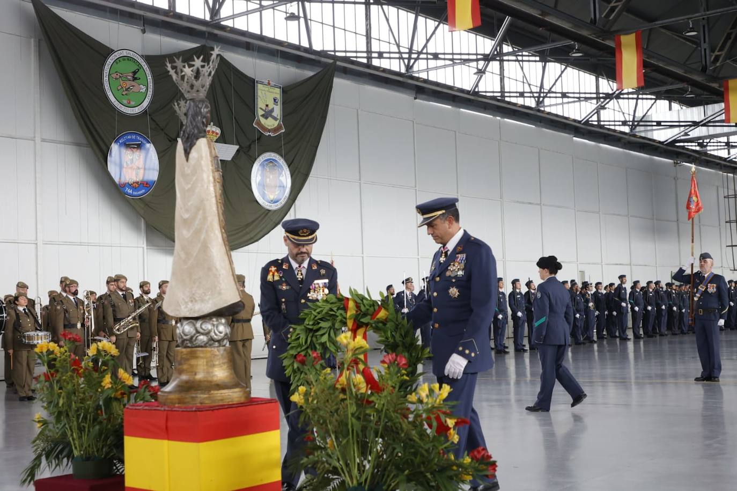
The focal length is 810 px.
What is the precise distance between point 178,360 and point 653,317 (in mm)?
25327

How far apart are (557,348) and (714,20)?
14.8 meters

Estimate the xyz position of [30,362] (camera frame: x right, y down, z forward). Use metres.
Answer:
(-5.08, 1.76, 12.14)

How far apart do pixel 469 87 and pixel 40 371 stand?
14380mm

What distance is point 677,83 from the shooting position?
25.2 meters

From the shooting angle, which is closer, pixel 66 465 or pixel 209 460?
pixel 209 460

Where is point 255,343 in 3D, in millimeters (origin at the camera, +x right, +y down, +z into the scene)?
(-2543, 2211, 18203)

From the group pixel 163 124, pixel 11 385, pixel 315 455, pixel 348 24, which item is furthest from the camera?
pixel 348 24

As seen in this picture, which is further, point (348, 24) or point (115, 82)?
point (348, 24)

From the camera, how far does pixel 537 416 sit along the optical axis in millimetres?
8164

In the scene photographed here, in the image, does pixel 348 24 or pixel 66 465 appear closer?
pixel 66 465

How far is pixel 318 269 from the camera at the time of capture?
5.27 meters

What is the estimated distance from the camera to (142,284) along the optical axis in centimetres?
1459

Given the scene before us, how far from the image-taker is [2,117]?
47.9 ft

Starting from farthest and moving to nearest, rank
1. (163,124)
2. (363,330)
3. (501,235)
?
(501,235)
(163,124)
(363,330)

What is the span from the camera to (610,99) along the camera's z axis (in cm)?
2505

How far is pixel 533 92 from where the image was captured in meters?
23.9

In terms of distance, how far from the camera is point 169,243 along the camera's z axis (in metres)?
16.7

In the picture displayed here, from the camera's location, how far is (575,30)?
1619 cm

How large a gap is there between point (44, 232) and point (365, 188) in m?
8.42

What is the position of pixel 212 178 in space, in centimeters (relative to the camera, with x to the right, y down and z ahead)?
(-72, -31, 372)

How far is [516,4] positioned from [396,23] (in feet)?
21.6

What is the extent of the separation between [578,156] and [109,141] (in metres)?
18.1
